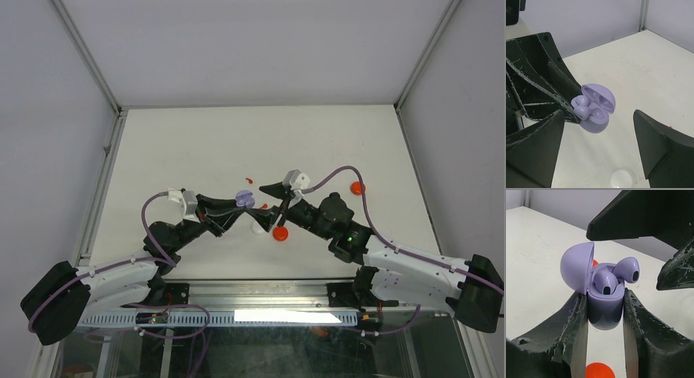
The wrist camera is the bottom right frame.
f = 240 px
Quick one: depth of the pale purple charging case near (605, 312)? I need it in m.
around 0.130 meters
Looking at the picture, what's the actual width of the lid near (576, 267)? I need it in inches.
around 0.7 inches
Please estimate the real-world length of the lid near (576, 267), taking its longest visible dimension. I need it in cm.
around 2.6 centimeters
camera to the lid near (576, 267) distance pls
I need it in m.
around 0.129 meters
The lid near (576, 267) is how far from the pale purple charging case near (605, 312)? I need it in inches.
around 1.1 inches
